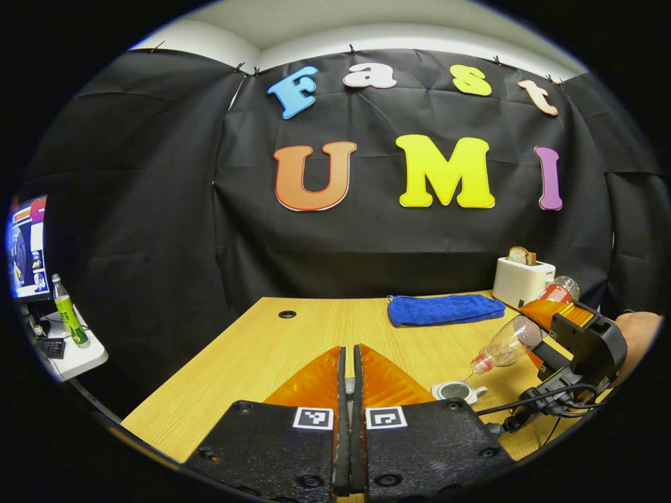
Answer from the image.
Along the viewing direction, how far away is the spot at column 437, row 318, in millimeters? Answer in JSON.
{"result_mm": 501}
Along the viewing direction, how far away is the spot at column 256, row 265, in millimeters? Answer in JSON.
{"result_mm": 806}
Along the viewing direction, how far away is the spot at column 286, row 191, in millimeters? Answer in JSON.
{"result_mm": 751}
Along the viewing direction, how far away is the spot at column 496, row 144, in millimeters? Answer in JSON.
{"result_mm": 584}
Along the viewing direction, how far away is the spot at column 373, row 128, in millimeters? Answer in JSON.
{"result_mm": 695}
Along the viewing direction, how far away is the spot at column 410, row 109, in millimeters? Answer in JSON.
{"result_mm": 646}
